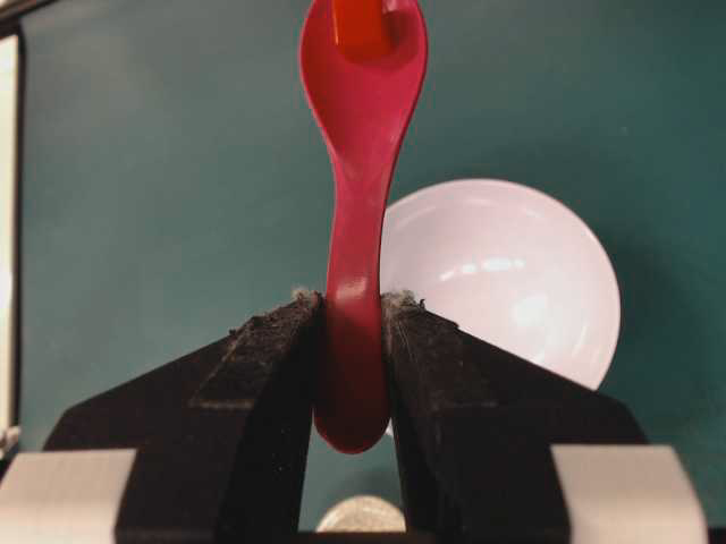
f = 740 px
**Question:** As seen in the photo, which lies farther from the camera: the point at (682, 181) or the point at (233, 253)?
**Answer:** the point at (233, 253)

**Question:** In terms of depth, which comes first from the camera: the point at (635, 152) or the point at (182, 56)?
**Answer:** the point at (635, 152)

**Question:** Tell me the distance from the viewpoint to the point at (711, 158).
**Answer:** around 448 millimetres

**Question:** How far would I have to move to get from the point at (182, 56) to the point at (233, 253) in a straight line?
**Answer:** around 200 millimetres

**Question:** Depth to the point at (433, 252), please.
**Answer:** around 445 millimetres

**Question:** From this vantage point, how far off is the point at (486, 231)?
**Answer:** around 434 millimetres

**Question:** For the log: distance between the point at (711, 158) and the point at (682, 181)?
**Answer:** around 23 millimetres

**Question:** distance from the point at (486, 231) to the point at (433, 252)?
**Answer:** around 34 millimetres

